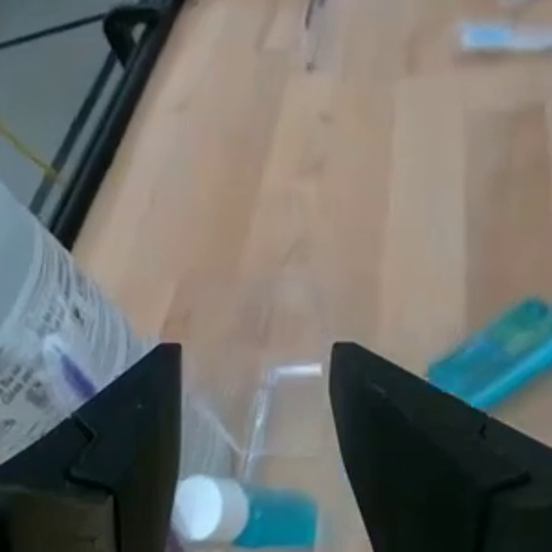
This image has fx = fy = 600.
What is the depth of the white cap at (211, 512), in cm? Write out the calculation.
Actual size ~ 2.2 cm
Endpoints: (211, 477), (211, 541)
Size in the image = 541 - 477 = 64 px
Distance = focal length * actual size / size in the image = 600 * 2.2 / 64 = 20.6 cm
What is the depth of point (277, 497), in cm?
25.1
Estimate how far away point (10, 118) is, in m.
2.605
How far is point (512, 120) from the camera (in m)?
0.388
